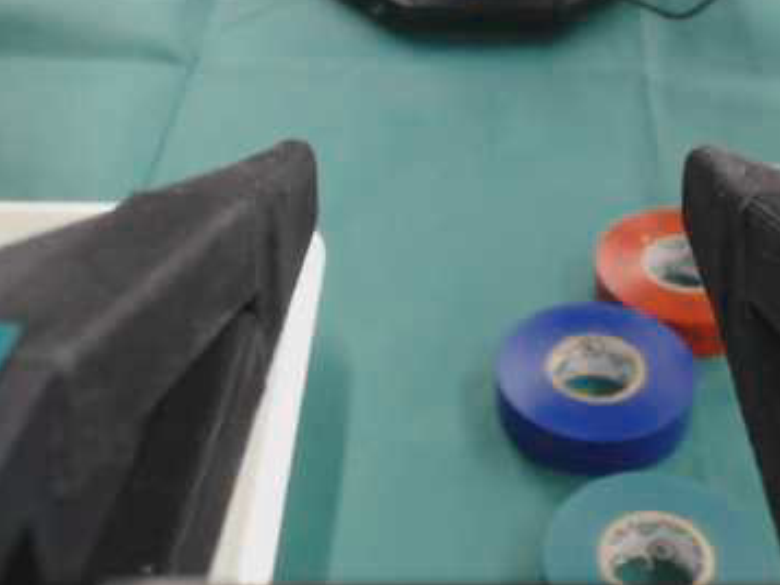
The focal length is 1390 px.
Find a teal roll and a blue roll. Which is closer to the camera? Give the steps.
Teal roll: at (636, 529), depth ~ 46.2 cm
Blue roll: at (597, 378), depth ~ 53.3 cm
Comparison: 46.2 < 53.3
Answer: teal roll
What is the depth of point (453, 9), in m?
0.76
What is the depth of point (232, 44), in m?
0.76
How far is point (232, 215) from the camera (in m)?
0.13
